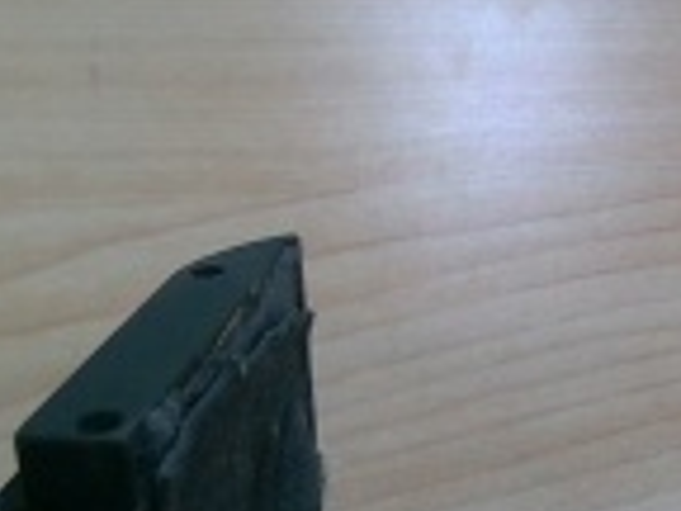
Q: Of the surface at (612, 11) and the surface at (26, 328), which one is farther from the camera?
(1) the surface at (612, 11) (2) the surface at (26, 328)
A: (1)
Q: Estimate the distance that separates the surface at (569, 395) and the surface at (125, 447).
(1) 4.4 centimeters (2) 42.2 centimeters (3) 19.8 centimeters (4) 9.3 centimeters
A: (4)
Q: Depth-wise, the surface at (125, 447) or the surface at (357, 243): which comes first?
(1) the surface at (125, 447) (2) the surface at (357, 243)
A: (1)
